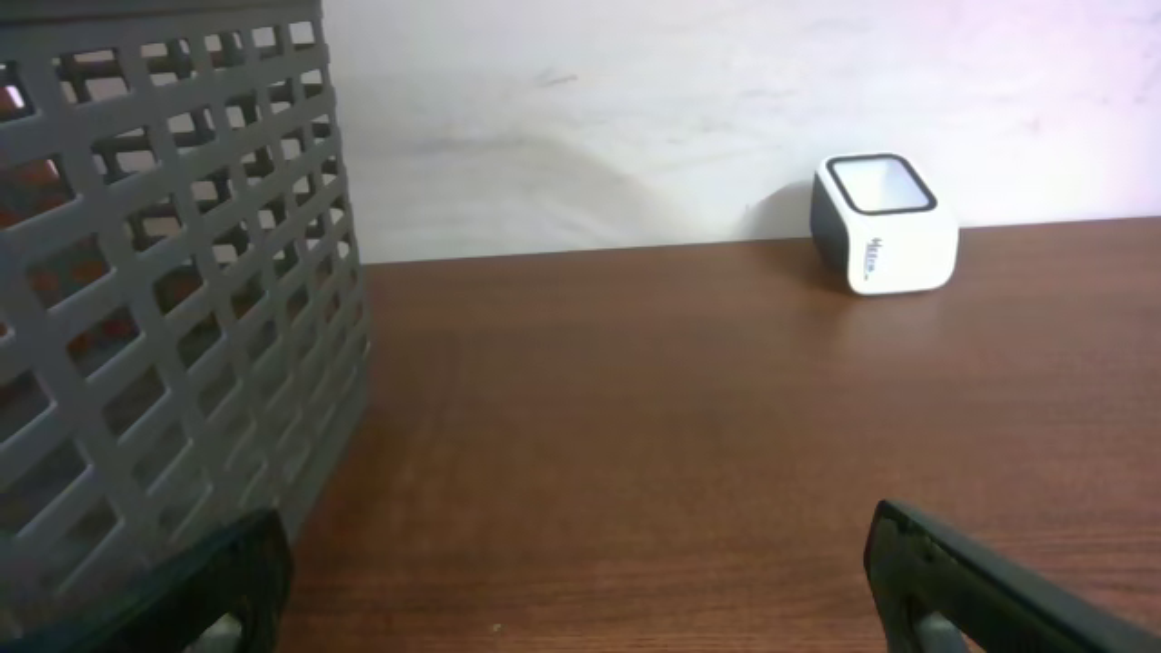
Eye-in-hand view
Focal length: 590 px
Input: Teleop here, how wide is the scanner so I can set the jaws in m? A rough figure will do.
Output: 0.12 meters
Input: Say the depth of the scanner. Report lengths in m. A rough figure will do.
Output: 0.48 meters
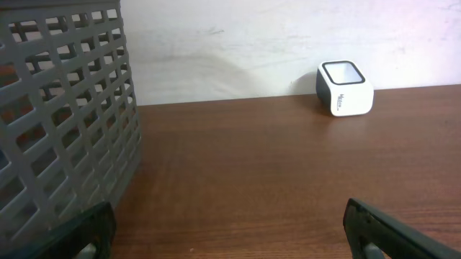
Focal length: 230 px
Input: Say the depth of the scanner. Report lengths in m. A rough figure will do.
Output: 0.48 meters
